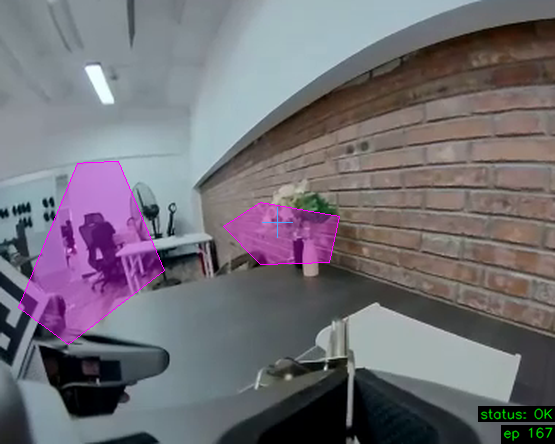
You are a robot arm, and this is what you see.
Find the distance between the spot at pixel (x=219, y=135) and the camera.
78.7 inches.
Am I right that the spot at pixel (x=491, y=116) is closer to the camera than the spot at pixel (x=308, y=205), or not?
Yes.
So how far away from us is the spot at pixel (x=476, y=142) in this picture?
14.1 inches.
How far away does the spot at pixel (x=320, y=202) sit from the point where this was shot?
28.9 inches.
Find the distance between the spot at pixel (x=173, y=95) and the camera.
160.6 inches.
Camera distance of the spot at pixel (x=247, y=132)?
51.5 inches.
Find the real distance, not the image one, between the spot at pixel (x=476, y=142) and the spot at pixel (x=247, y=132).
46.1 inches.
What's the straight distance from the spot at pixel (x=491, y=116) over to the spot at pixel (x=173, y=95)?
195.6 inches.
